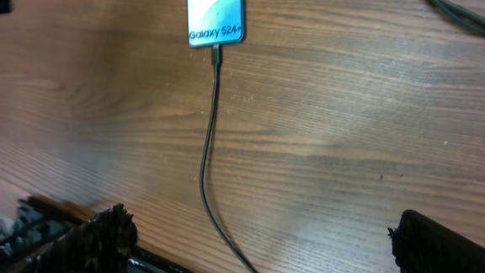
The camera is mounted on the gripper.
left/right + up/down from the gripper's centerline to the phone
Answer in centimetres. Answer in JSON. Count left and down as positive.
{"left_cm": 6.0, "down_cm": -6.0}
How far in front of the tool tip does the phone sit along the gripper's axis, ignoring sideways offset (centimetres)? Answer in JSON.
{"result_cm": 26.7}
